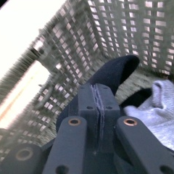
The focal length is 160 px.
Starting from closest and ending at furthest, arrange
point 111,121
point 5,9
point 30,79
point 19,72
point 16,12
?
1. point 111,121
2. point 19,72
3. point 30,79
4. point 16,12
5. point 5,9

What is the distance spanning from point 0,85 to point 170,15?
161mm

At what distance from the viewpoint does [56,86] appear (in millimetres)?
200

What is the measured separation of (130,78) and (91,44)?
0.071 metres

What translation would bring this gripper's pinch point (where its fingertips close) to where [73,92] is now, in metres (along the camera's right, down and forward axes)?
(-0.023, 0.002, 0.123)

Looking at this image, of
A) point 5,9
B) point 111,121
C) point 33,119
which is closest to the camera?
point 111,121

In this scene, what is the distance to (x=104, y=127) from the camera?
0.268 feet

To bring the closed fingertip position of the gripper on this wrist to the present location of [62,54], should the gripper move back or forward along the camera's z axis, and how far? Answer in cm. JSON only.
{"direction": "forward", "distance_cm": 7.1}

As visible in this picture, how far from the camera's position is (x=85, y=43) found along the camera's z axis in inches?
8.30

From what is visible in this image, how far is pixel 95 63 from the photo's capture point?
0.250 metres

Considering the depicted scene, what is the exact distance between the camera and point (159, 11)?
139 millimetres

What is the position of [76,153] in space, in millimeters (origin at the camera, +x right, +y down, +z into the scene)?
(-3, 22, 52)

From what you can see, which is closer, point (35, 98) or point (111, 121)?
point (111, 121)

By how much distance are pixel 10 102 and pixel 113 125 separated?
24.4 centimetres

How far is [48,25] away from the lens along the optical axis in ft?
0.506

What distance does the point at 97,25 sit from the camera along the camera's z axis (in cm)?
20.5

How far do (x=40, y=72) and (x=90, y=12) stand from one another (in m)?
0.151

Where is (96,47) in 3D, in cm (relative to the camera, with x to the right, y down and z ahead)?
(1.4, -5.9, 23.7)

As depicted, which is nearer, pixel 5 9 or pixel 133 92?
pixel 133 92

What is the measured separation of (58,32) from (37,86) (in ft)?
0.215

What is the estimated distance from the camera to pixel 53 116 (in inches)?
8.75

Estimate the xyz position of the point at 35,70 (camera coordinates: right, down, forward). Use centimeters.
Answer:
(-9.7, -3.1, 29.4)

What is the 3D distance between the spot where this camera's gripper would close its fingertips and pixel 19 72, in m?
0.079

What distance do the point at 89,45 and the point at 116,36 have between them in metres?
0.039

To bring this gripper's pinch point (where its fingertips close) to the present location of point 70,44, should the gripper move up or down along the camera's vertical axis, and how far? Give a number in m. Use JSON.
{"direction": "up", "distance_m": 0.057}

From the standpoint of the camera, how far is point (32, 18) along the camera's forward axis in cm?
39.0
